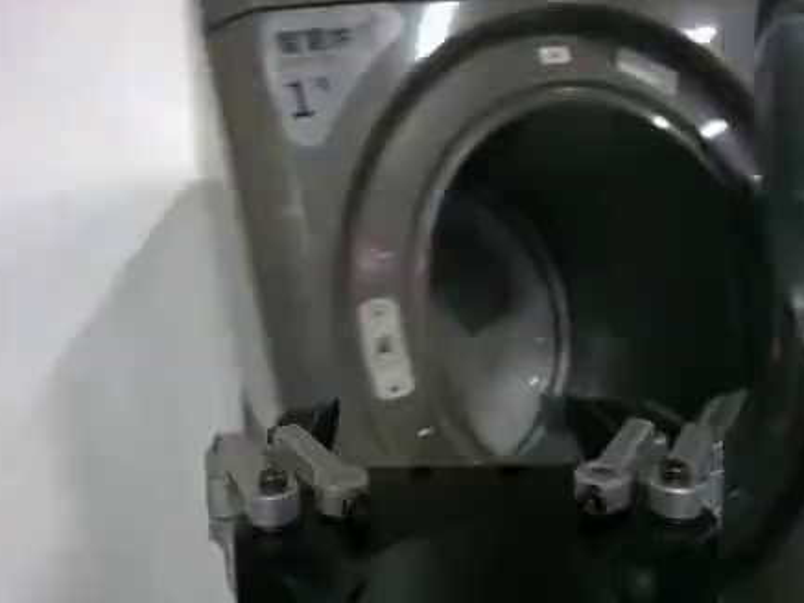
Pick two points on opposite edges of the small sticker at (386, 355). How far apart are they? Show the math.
Physical size ~ 8.4 cm
Opposite edges: (375, 300), (395, 399)
Size in pixels = sqrt((395 - 375)**2 + (399 - 300)**2) = 101 px
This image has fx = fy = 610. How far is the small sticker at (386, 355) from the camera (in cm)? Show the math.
Depth = focal length * physical size / size in pixels = 610 * 8.4 / 101 = 50.7 cm
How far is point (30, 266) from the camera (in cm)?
113.0
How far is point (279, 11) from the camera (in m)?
0.528
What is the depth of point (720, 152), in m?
0.610
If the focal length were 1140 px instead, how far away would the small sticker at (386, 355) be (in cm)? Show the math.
Depth = focal length * physical size / size in pixels = 1140 * 8.4 / 101 = 94.8 cm
